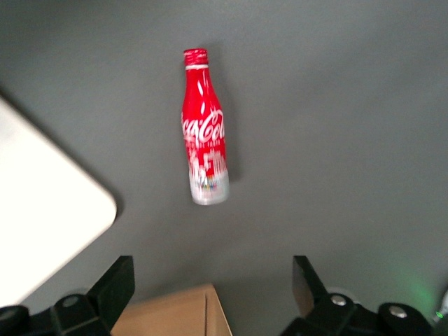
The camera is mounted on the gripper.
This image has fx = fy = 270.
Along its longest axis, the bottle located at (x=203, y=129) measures 19.0 cm.
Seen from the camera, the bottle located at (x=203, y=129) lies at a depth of 31.5 cm.
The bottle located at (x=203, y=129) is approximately 5.1 cm in width.
